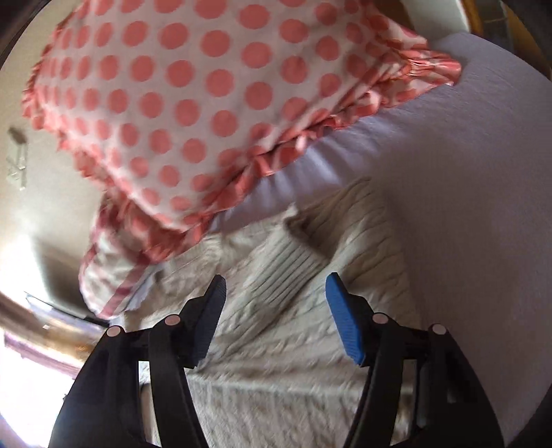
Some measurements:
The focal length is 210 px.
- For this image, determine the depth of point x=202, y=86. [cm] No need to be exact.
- 16 cm
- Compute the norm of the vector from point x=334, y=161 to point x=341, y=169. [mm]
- 14 mm
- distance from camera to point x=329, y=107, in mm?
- 198 mm
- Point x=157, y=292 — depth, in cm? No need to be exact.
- 31 cm
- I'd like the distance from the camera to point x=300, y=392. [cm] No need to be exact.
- 12 cm
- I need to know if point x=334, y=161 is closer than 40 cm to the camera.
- yep
